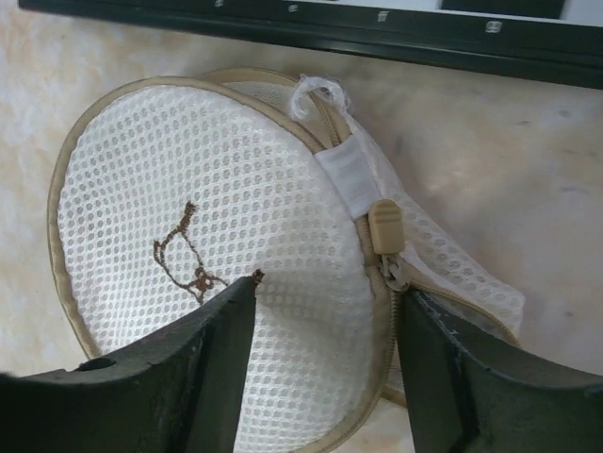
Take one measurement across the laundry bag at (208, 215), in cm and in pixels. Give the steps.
Real size ~ 15.5 cm
Edges: (105, 95), (374, 406)
Size in the image = sqrt((374 - 105)**2 + (406 - 95)**2) = 411 px
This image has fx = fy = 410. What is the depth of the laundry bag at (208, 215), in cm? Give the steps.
Depth = focal length * real size / size in the image = 410 * 15.5 / 411 = 15.5 cm
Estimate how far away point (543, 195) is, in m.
0.136
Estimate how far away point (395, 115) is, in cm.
15.6
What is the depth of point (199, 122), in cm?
14.3
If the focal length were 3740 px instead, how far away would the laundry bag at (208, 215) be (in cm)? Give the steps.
Depth = focal length * real size / size in the image = 3740 * 15.5 / 411 = 141.0 cm
